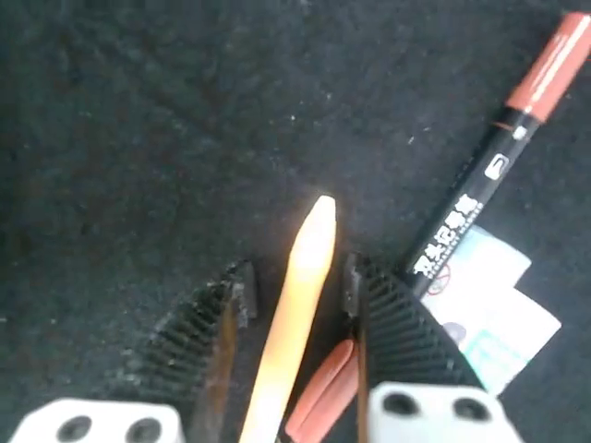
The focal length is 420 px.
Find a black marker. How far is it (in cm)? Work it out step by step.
Location: (480, 194)
Opposite edges: (482, 140), (514, 162)
Apparent size = √((514 - 482)² + (162 - 140)²) = 39 px
True size ≈ 1.1 cm
Depth = focal length · true size / apparent size = 420 · 1.1 / 39 = 11.8 cm
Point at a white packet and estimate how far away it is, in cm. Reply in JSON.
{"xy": [489, 309], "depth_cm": 13.3}
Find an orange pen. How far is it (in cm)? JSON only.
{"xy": [300, 287], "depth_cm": 12.9}
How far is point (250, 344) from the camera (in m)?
0.146
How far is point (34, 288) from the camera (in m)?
0.134
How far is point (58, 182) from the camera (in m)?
0.124
